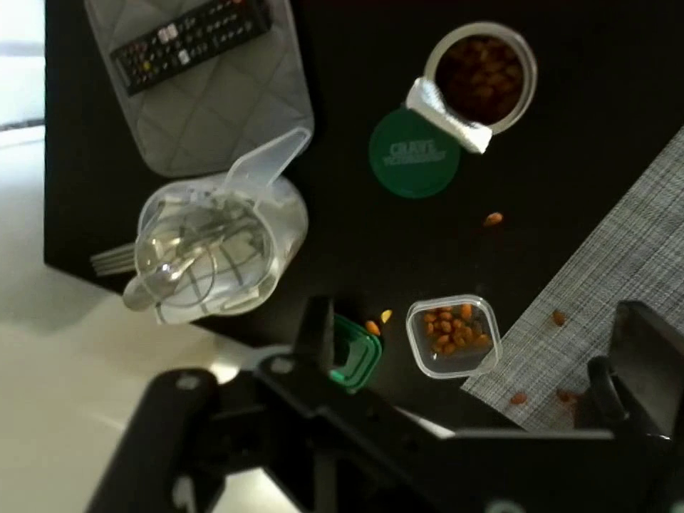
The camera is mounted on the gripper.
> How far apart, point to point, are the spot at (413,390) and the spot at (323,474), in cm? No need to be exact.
My estimate is 52 cm.
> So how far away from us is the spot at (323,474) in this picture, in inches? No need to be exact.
Roughly 4 in from the viewpoint.
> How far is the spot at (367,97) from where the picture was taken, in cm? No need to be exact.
Around 49 cm.
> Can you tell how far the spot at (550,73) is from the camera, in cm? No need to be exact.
I'd say 44 cm.
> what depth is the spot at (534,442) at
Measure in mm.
About 93 mm from the camera.
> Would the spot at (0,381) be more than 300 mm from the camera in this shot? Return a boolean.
True
